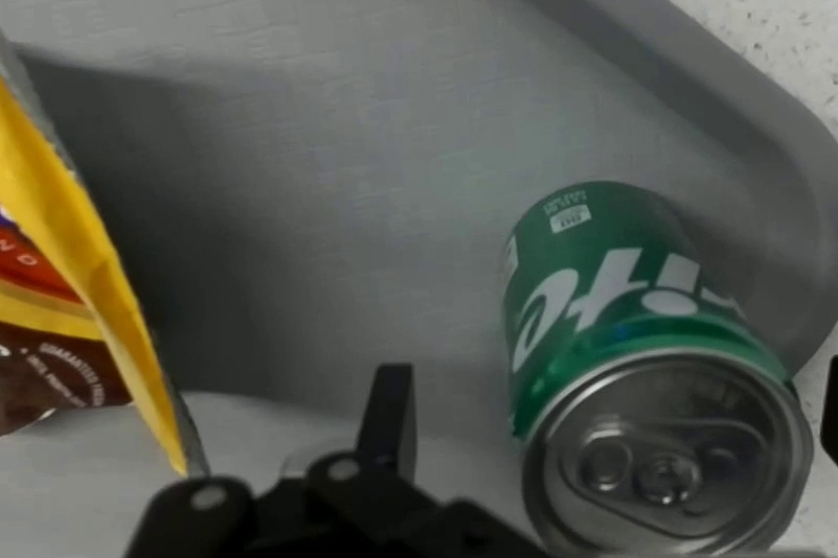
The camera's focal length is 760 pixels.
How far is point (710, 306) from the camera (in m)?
0.146
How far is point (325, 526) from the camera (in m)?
0.107
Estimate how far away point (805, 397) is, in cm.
26.1
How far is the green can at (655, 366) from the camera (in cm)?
14.1
